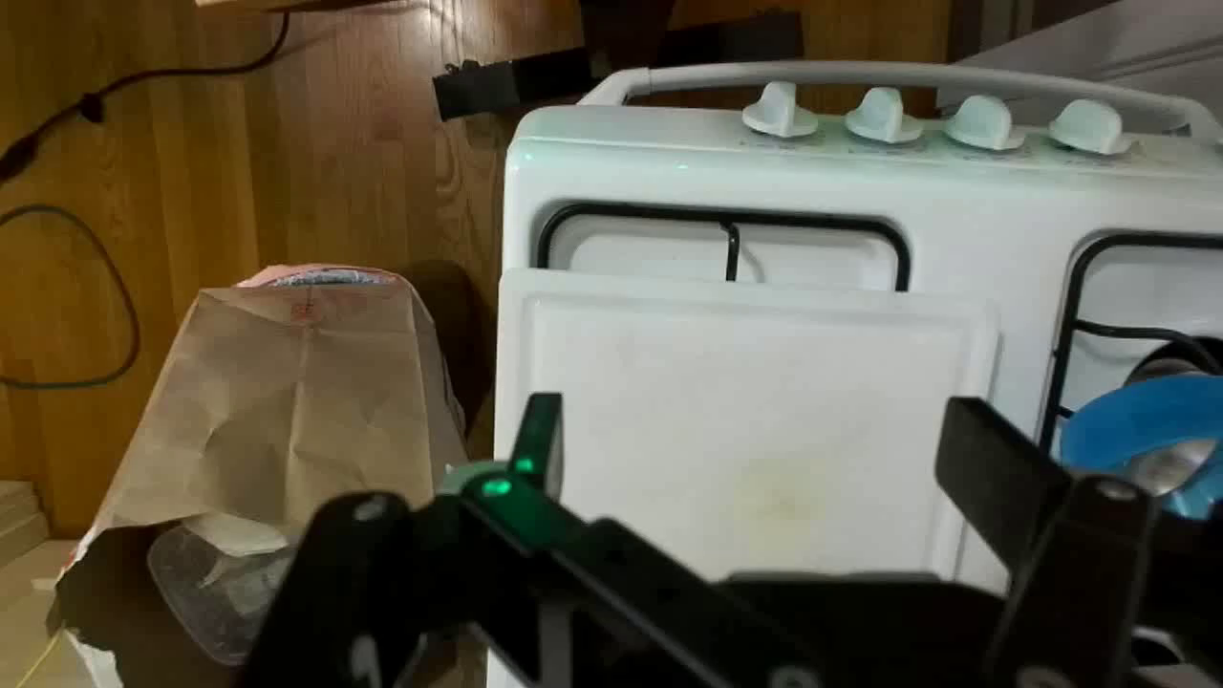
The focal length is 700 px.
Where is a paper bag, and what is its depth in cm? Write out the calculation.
Pixel: (299, 417)
Endpoints: (64, 623), (420, 300)
Size in the image = sqrt((420 - 64)**2 + (623 - 300)**2) = 481 px
Physical size ~ 49.1 cm
Depth = focal length * physical size / size in the image = 700 * 49.1 / 481 = 71.5 cm
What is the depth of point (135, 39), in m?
1.288
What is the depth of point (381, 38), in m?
1.277
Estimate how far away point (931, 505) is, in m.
0.423
